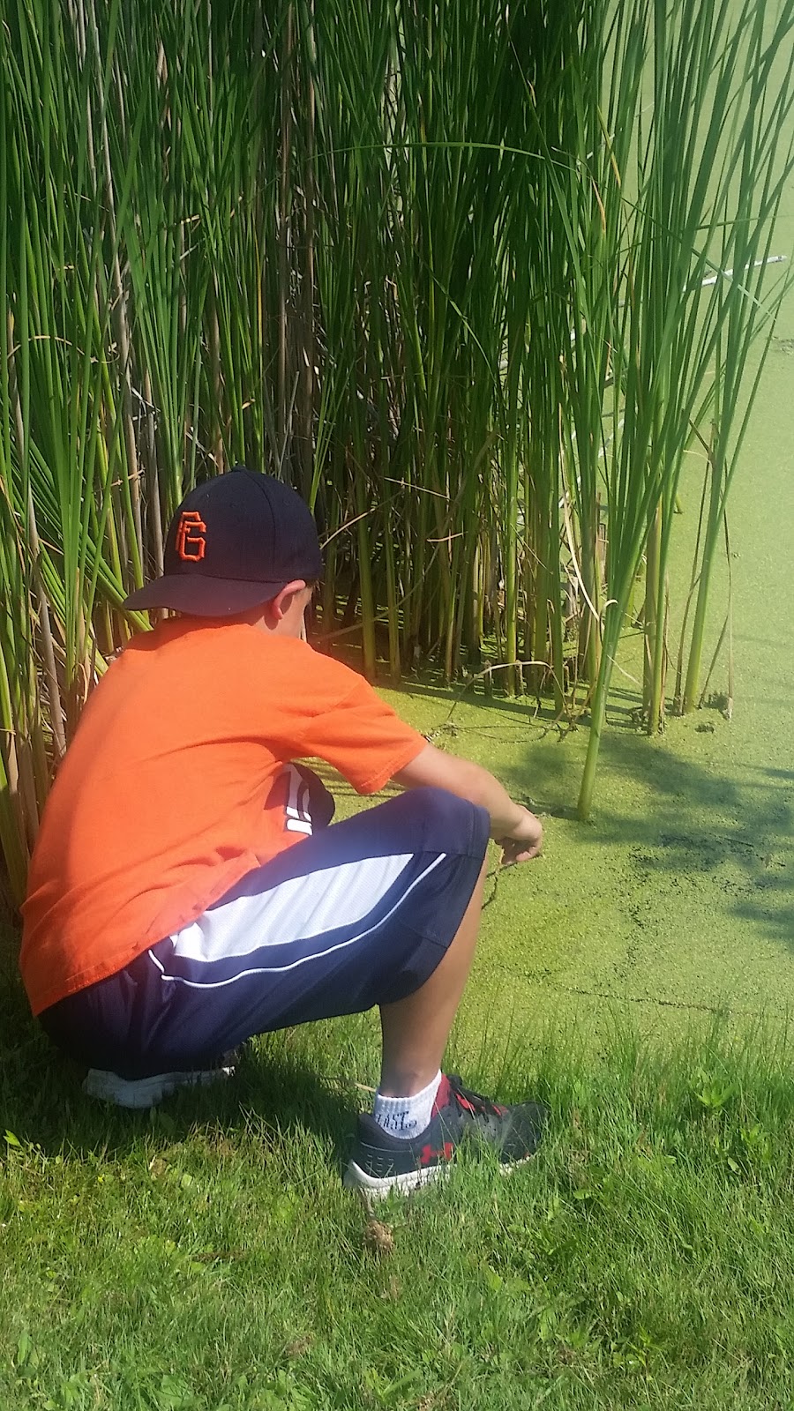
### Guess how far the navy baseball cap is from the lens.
2.33 m

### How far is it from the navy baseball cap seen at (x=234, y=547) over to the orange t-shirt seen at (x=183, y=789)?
0.30 m

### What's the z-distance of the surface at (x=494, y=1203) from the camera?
2.30 m

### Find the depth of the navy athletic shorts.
2.24 m

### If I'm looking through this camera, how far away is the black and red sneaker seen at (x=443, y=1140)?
2.38 m

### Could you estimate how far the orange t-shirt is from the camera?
2.24 m

